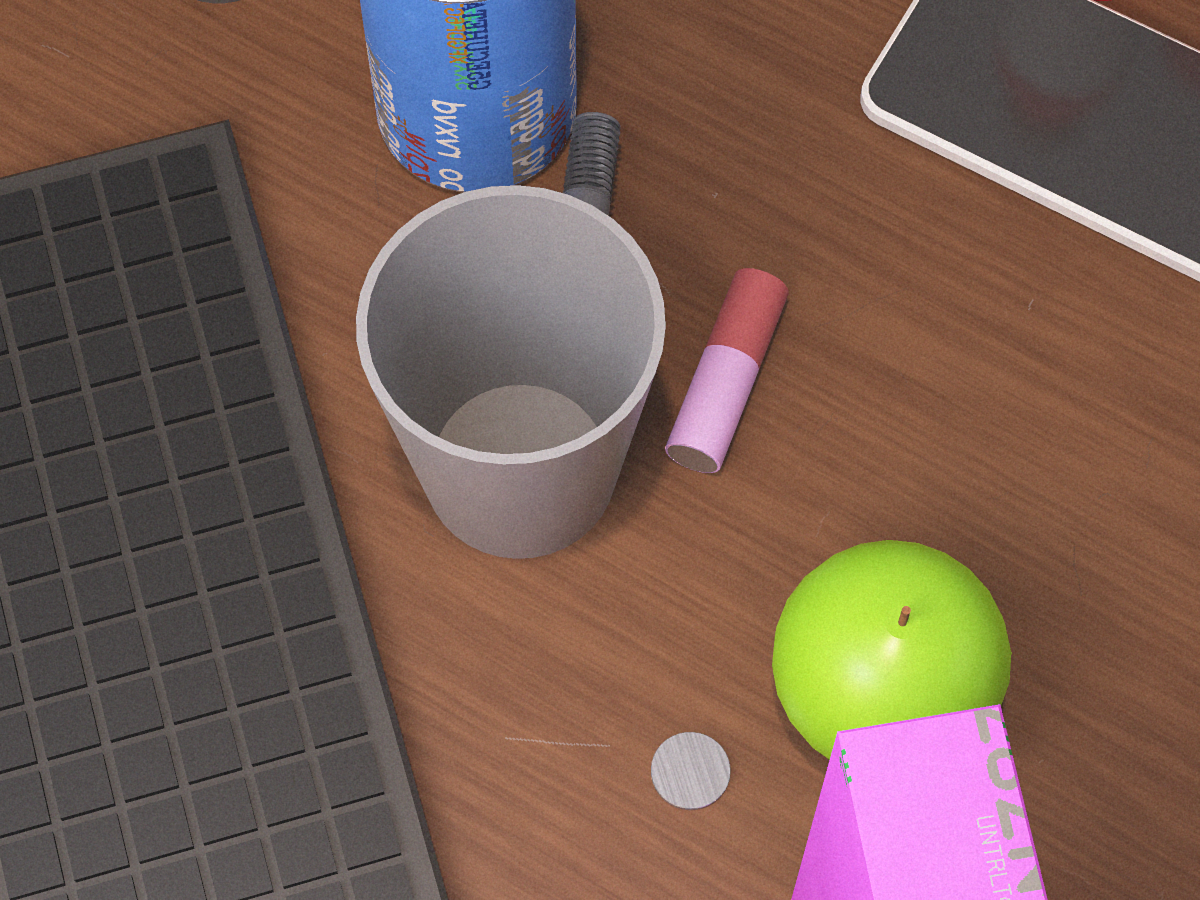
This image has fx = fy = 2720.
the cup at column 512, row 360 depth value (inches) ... 33
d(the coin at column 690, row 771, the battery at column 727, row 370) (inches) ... 5
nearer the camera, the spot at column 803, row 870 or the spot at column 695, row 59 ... spot at column 803, row 870
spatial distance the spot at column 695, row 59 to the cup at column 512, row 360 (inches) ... 5
